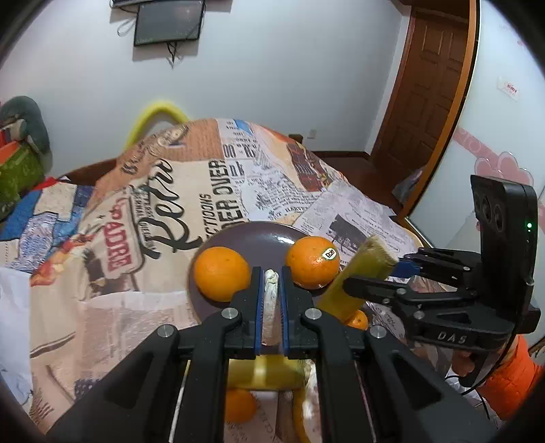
The surface at (433, 178) and the surface at (282, 391): which is further from the camera?
Answer:
The surface at (433, 178).
what is distance of the surface at (428, 122) to the camera
No need to be exact.
Answer:
140 cm.
I want to know how far the surface at (311, 80) is from the camera. No need to be exact.
Answer:
138 cm.
How much larger is the depth of the surface at (128, 134) than that of the surface at (285, 218)? No need to be exact.
Answer:
70 cm.
Find the depth of the surface at (95, 264). No need to be exact.
Answer:
21 cm.
